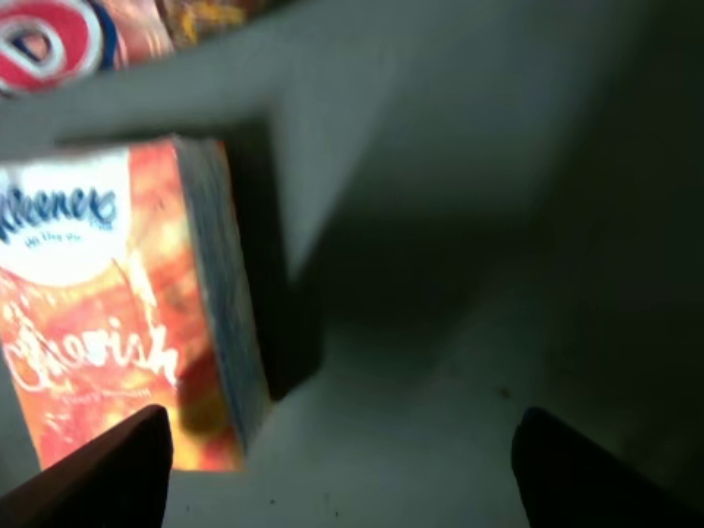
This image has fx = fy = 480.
Prompt: Can you tell if the spot at x=493, y=396 is closer to the camera than the spot at x=104, y=175?
Response: nope

Prompt: what is distance of the spot at x=260, y=206 to the camera
Answer in cm.
Response: 12 cm

Prompt: What's the distance from my viewpoint to the spot at x=255, y=289? Answer in cm.
Response: 12 cm

Prompt: Which has more distance from the camera: the spot at x=44, y=418 or the spot at x=291, y=445?
Response: the spot at x=291, y=445

Prompt: What's the distance between the spot at x=260, y=206 and the spot at x=104, y=175? Answer in cm.
Response: 4 cm

Prompt: So how far away from us is the spot at x=499, y=55 in this picture? Answer in cm.
Response: 11 cm

Prompt: Find the distance between the spot at x=493, y=396 and the spot at x=291, y=445. Answer in cm.
Response: 6 cm

